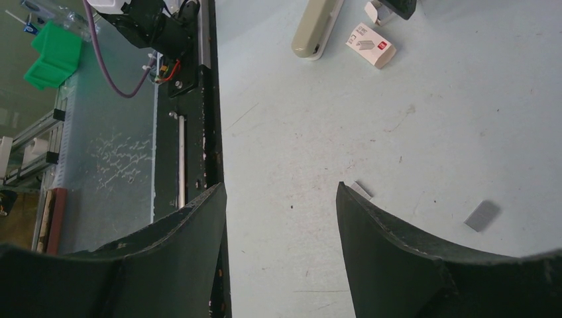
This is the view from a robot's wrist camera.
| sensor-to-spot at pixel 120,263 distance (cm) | 5.3 |
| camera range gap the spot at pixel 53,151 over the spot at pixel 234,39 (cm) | 25.4 |
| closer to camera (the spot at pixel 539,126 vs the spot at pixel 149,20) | spot at pixel 539,126 |
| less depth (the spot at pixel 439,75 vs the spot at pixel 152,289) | spot at pixel 152,289 |
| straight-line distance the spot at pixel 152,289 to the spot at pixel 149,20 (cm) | 48.8 |
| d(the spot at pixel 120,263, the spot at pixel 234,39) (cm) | 48.6 |
